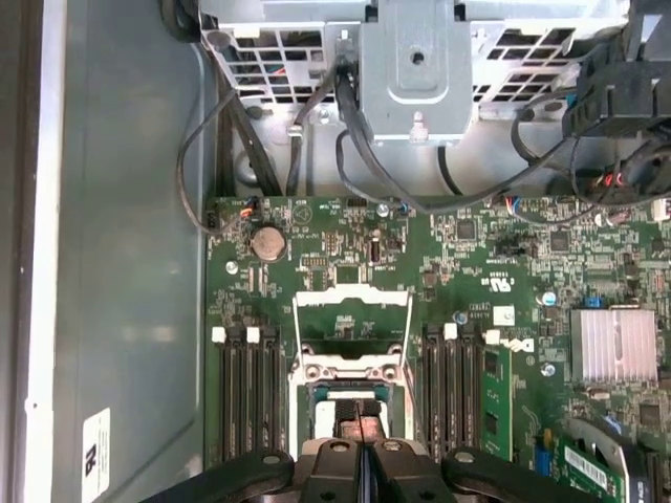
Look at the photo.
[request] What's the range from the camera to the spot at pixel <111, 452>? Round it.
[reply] The distance between the lens and the spot at pixel <111, 452> is 16 cm.
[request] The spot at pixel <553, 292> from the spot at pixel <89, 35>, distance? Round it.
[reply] The spot at pixel <553, 292> and the spot at pixel <89, 35> are 27 cm apart.
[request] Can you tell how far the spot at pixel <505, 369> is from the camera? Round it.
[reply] The distance between the lens and the spot at pixel <505, 369> is 22 cm.
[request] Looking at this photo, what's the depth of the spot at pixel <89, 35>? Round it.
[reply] The distance from the camera to the spot at pixel <89, 35> comes out to 14 cm.
